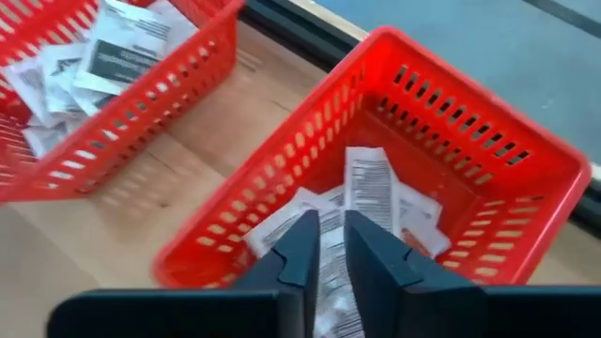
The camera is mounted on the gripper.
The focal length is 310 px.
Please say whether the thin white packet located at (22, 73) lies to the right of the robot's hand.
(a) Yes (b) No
b
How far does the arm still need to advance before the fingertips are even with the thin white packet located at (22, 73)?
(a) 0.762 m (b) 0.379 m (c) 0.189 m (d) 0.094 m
d
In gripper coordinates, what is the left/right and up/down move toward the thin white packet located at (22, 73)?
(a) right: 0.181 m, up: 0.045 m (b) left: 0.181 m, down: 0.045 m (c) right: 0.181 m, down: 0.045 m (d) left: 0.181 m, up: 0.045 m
d
